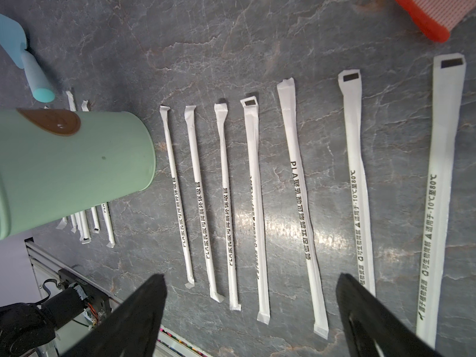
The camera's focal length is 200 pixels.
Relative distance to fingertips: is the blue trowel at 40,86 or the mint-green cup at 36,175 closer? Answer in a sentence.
Of the blue trowel at 40,86 and the mint-green cup at 36,175, the one with less distance to the fingertips is the mint-green cup.
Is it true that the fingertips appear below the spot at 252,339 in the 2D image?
No.
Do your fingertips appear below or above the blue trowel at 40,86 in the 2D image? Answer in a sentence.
In the 2D image, the fingertips are below the blue trowel at 40,86.
